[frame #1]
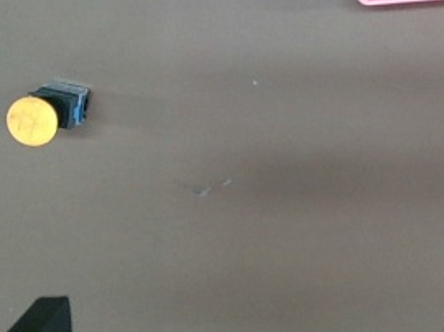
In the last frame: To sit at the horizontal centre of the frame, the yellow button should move right.
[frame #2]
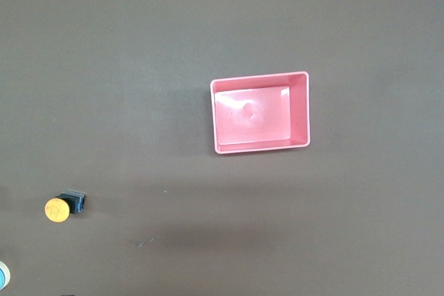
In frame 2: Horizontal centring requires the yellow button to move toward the right.
